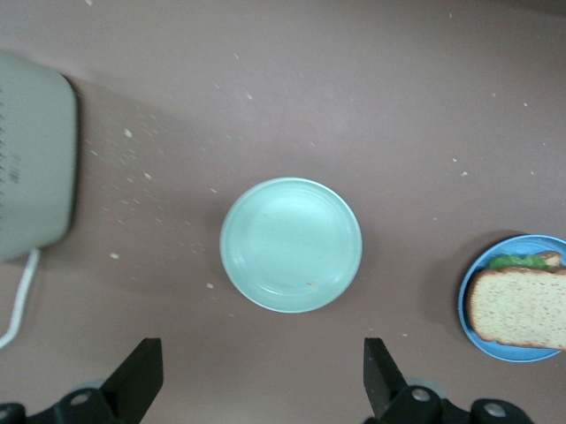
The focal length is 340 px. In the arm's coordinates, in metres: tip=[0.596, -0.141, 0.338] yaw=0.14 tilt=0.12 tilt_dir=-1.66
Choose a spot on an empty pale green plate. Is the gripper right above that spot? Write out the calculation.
Empty pale green plate: at (290, 245)
Going straight down, the gripper lands at: (285, 211)
Error right in the picture: about 0.007 m
Error up in the picture: about -0.050 m
Picture right, in the arm's axes = (cos(yaw), sin(yaw)) = (cos(0.14), sin(0.14)) = (0.990, 0.140)
Picture up, in the arm's axes = (-sin(yaw), cos(yaw)) = (-0.140, 0.990)
Move = error right * picture right + error up * picture up = 0.007 * (0.990, 0.140) + (-0.050) * (-0.140, 0.990) = (0.014, -0.049) m
New position = tip + move = (0.596, -0.141) + (0.014, -0.049) = (0.610, -0.190) m
Distance to move = sqrt(0.014^2 + (-0.049)^2) = 0.051 m
Lined up (within 0.02 m)? 0.051 >= 0.02, so no
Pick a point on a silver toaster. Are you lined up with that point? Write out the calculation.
Silver toaster: at (31, 168)
Going straight down, the gripper lands at: (285, 211)
Error right in the picture: about -0.293 m
Error up in the picture: about 0.075 m
Picture right, in the arm's axes = (cos(yaw), sin(yaw)) = (cos(0.14), sin(0.14)) = (0.990, 0.140)
Picture up, in the arm's axes = (-sin(yaw), cos(yaw)) = (-0.140, 0.990)
Move = error right * picture right + error up * picture up = -0.293 * (0.990, 0.140) + 0.075 * (-0.140, 0.990) = (-0.301, 0.033) m
New position = tip + move = (0.596, -0.141) + (-0.301, 0.033) = (0.295, -0.108) m
Distance to move = sqrt((-0.301)^2 + 0.033^2) = 0.303 m
Lined up (within 0.02 m)? 0.303 >= 0.02, so no
